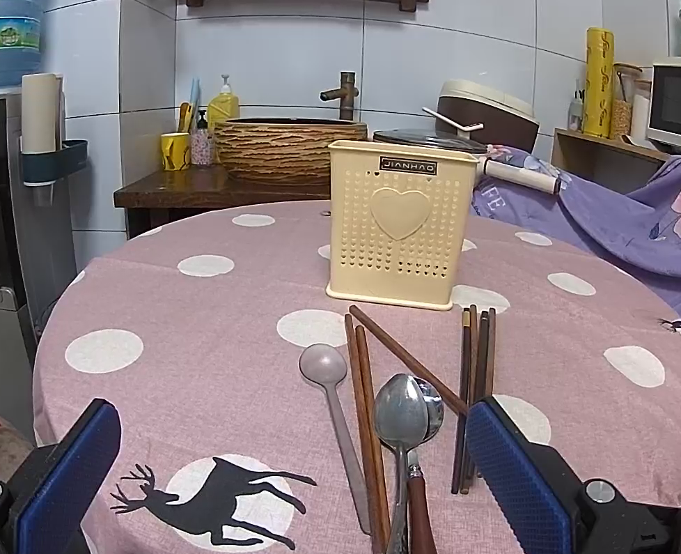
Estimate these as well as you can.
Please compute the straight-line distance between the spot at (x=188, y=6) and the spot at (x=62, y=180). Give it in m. 0.695 meters
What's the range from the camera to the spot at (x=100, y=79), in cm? 82.0 centimeters
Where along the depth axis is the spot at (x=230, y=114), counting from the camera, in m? 1.187 meters
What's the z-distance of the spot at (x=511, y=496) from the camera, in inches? 3.3 inches
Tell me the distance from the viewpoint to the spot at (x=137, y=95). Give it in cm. 93.6 centimeters
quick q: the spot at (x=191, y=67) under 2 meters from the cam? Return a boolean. true
